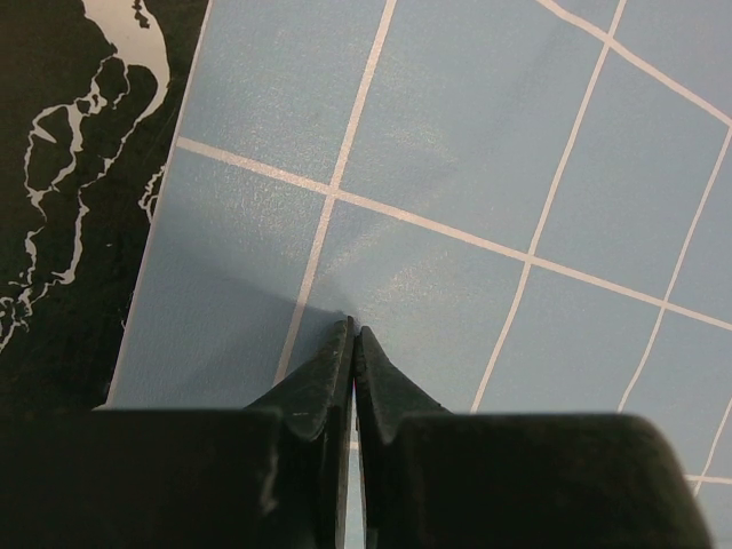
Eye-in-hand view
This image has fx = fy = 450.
How far into the scene is the point at (34, 428), counting from the camera (cm)? Number only.

3.3

How far into the scene is the point at (30, 281), counting from the camera (cm)? Number only.

11.7

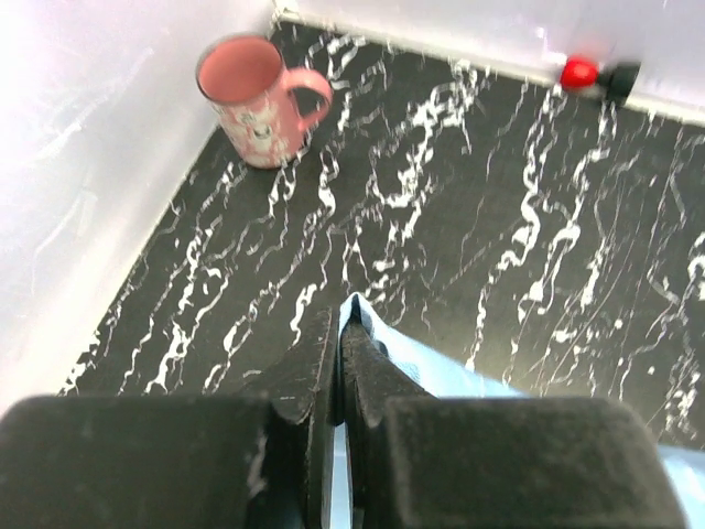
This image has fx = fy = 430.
How far into the scene is the point at (496, 158), counting from the camera (cm)? Number only.

48.4

How far into the scene is the point at (31, 107), counting from the camera (cm)? Number only.

35.7

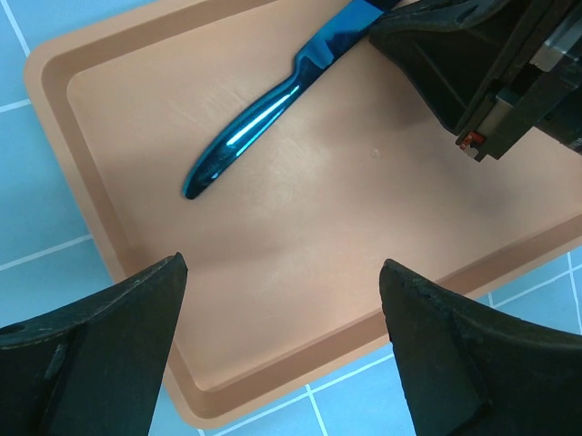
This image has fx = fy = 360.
How far into the scene is the point at (537, 330), counting from the camera (cm)? Number only.

7.7

How far into the scene is the point at (412, 221), counting from the camera (cm)? Number only.

24.2

